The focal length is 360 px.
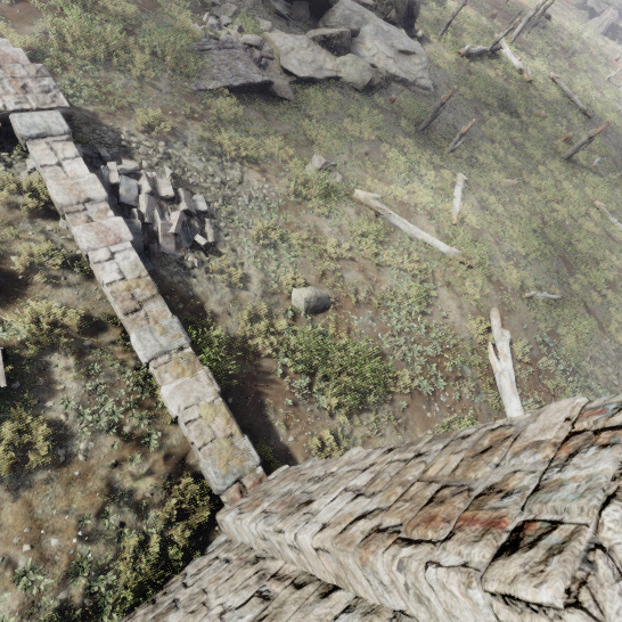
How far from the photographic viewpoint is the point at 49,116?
7.59 m

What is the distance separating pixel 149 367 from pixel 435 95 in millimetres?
21754

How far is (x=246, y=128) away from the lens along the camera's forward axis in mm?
12184

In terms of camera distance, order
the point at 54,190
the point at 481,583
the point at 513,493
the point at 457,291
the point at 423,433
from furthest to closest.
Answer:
1. the point at 457,291
2. the point at 423,433
3. the point at 54,190
4. the point at 513,493
5. the point at 481,583

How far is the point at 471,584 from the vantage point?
1377 millimetres

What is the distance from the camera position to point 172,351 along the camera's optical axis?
677 cm

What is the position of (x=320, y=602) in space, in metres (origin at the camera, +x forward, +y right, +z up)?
(2.54, 0.07, -2.01)

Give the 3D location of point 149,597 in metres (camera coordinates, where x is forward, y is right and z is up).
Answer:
(5.32, -2.30, -4.09)

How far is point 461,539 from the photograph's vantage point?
1.61m

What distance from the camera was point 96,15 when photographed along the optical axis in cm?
1126

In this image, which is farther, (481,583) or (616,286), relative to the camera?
(616,286)

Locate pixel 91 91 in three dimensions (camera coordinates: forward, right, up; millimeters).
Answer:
(9535, -5677, 5690)

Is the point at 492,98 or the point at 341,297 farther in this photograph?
the point at 492,98

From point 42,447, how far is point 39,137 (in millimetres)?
5949

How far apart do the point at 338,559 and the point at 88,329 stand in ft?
20.7

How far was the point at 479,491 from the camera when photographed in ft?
6.13

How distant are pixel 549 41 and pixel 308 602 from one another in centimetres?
5228

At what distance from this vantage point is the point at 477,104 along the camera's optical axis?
75.6ft

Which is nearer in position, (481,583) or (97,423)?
(481,583)

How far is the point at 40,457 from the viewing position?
565 cm

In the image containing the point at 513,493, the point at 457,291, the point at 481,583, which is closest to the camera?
the point at 481,583

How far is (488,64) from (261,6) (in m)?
19.3

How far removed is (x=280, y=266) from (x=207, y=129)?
5.10 meters
